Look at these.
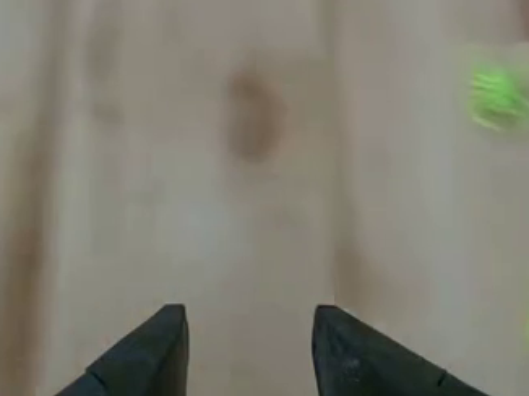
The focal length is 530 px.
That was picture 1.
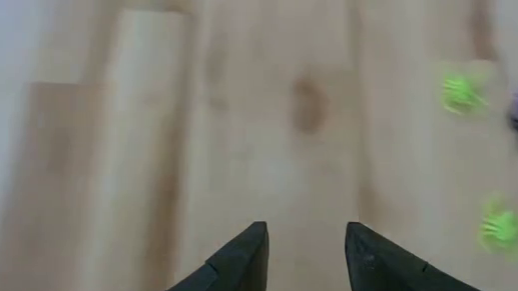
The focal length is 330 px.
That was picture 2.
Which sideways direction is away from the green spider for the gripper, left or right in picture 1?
left
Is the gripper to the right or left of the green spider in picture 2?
left
